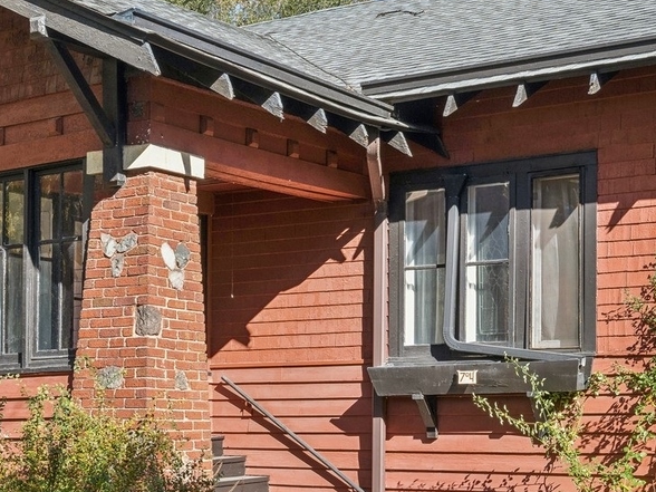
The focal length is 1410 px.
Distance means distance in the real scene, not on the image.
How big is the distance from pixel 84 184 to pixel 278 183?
5.00ft

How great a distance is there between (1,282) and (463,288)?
3.78 m

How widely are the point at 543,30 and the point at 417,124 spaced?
1289 mm

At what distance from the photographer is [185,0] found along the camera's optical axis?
43.7 meters

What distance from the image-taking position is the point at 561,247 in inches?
441

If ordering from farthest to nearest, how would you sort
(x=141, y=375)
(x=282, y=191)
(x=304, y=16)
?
(x=304, y=16)
(x=282, y=191)
(x=141, y=375)

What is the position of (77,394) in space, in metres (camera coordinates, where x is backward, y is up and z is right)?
(-10.10, -1.07, -1.81)

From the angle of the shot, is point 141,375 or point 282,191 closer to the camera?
point 141,375

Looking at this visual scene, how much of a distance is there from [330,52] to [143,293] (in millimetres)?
4367

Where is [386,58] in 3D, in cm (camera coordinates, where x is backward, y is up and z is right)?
(-1238, 163, 51)

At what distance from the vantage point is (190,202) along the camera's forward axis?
1023 centimetres

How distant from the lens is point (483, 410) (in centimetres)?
1122

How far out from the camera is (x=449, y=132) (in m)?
11.8

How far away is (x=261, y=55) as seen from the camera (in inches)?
411

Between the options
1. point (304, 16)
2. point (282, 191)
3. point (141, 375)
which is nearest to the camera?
point (141, 375)

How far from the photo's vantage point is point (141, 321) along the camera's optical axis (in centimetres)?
977

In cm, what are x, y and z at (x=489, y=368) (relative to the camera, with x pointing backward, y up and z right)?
(-1119, -98, 128)

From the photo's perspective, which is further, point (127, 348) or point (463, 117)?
point (463, 117)

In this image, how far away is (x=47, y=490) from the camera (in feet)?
30.4

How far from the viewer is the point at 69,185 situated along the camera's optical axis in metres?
11.0

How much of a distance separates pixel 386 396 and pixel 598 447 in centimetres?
188

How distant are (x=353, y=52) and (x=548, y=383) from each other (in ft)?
12.8

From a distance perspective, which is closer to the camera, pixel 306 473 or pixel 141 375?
pixel 141 375
